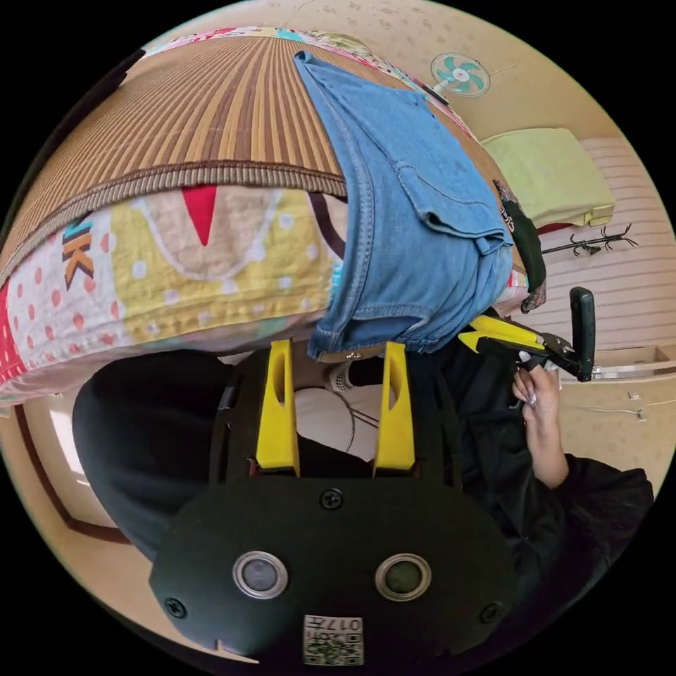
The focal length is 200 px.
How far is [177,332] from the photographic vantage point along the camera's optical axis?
0.085 meters

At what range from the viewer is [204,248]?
0.072m

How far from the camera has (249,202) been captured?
7.4 centimetres

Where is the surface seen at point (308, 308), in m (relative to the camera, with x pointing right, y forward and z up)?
(-0.022, 0.120, 0.023)

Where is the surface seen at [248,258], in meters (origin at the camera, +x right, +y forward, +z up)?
(-0.046, 0.086, 0.043)

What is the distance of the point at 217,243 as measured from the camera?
0.245 ft

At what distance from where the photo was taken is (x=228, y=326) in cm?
10.1

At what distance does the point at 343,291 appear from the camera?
119mm

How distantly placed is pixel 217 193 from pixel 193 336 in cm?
7.6

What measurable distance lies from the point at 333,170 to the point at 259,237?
6.1cm

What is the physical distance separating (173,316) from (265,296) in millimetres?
51

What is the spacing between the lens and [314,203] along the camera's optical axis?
0.294ft

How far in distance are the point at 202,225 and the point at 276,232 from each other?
3.6 centimetres

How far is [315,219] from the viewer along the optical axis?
9.3 cm

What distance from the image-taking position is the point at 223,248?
0.253ft

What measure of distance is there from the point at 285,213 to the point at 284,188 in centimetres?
1.4

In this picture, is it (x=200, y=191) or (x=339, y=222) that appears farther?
(x=339, y=222)

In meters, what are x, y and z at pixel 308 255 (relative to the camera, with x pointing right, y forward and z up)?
(-0.019, 0.100, 0.048)

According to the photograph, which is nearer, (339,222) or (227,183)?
(227,183)

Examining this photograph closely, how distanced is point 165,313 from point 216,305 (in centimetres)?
2.8
